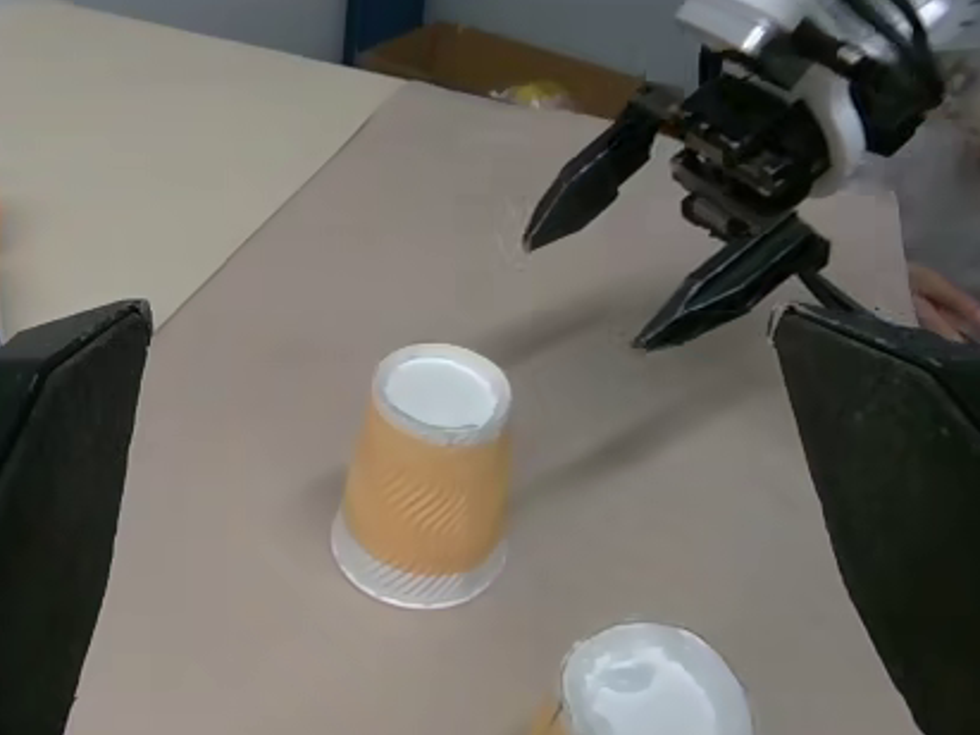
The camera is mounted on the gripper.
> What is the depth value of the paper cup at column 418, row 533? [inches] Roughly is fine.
Looks like 13 inches.
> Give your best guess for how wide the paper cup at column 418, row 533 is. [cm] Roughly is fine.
Looks like 6 centimeters.
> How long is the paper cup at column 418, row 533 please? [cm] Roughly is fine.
It comes to about 10 centimeters.
